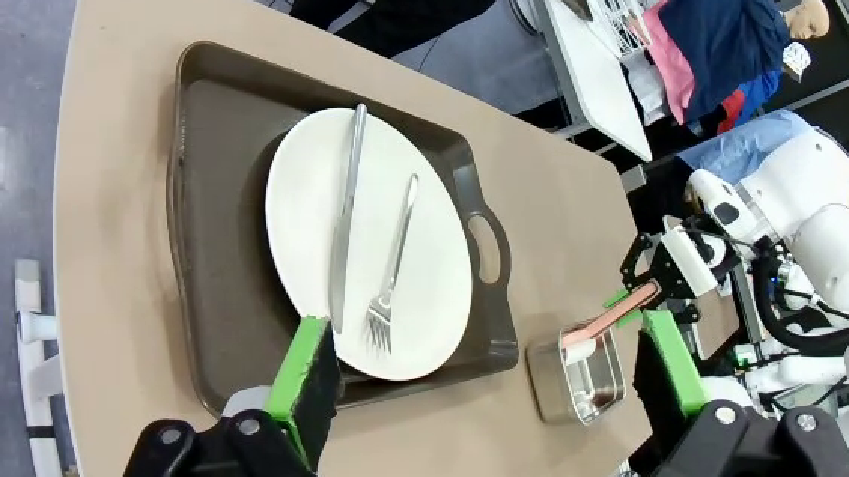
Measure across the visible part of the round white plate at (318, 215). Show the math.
Physical size ~ 25.3 cm
Edge pixels: (317, 111), (419, 377)
Apparent size = sqrt((419 - 317)**2 + (377 - 111)**2) = 285 px
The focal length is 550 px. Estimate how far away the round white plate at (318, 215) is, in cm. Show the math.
Distance from the camera = focal length * physical size / apparent size = 550 * 25.3 / 285 = 48.8 cm
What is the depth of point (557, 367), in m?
0.619
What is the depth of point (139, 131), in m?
0.343
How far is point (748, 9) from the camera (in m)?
1.821
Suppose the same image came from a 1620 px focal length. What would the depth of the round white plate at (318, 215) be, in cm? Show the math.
Distance from the camera = focal length * physical size / apparent size = 1620 * 25.3 / 285 = 143.8 cm
